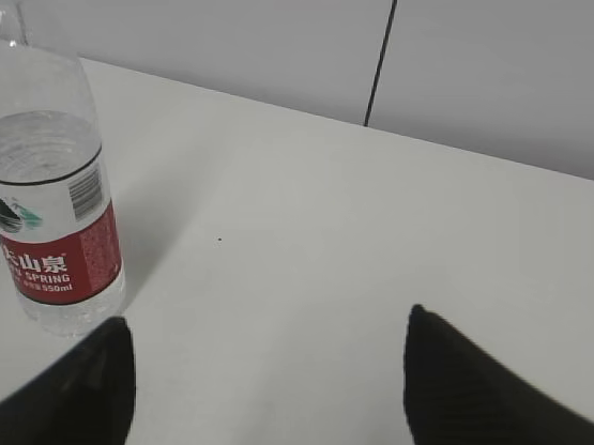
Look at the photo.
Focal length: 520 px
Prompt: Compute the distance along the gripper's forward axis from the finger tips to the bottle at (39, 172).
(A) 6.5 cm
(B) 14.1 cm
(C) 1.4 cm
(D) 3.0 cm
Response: (B)

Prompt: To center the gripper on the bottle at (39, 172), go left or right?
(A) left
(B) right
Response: (A)

